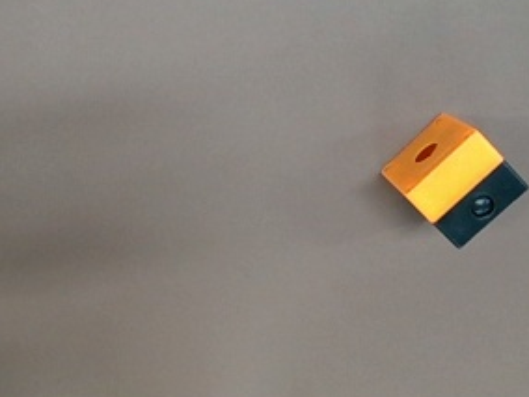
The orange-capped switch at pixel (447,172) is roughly 92 mm across.
